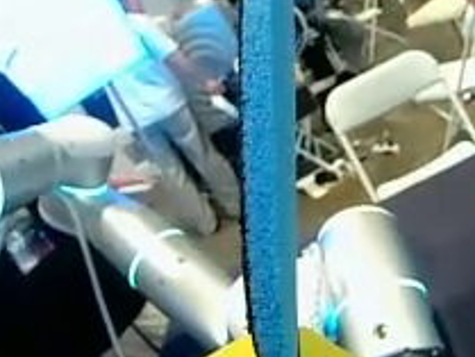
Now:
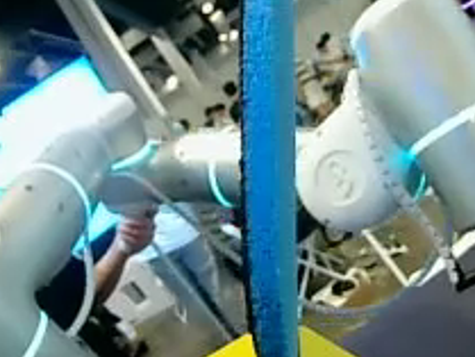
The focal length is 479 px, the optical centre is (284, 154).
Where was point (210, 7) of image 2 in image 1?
out of view
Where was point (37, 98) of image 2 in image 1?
out of view
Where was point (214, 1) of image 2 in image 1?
out of view
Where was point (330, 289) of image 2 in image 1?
[313, 178]
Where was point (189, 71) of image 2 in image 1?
out of view
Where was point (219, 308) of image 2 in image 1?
[203, 177]
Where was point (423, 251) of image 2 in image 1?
[418, 157]
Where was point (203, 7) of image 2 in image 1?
out of view
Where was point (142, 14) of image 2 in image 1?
out of view
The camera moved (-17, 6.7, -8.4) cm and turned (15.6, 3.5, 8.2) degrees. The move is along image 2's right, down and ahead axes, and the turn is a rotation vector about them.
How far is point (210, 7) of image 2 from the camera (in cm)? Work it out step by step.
Match in image 1: out of view, so can't triangulate
Estimated depth ≈ 711.6 cm
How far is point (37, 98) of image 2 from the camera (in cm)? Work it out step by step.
Match in image 1: out of view, so can't triangulate
Estimated depth ≈ 172.5 cm
